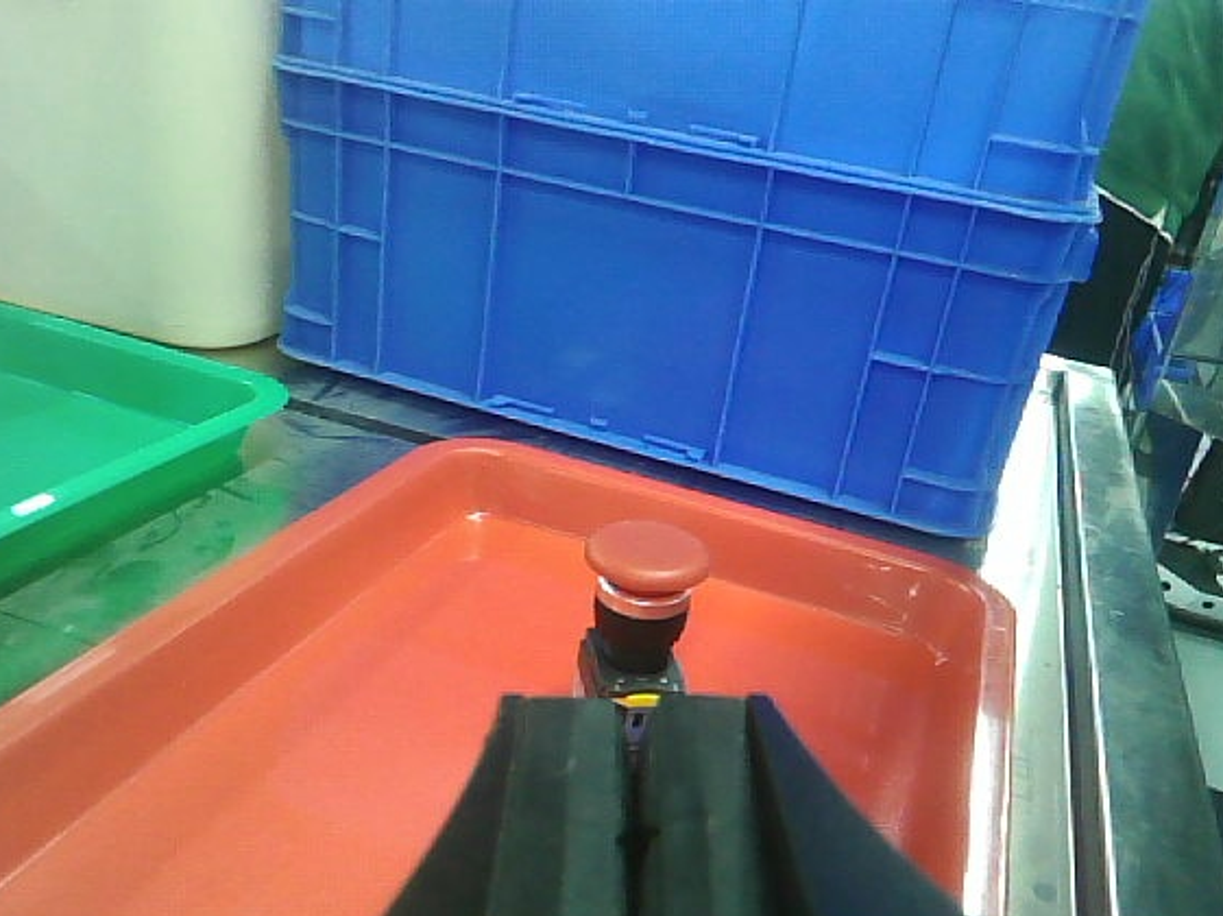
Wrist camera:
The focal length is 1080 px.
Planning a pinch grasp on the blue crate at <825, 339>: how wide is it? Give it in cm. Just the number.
15.6
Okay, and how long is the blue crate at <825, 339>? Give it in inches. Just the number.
15.6
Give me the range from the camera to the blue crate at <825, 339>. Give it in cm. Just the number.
52.0
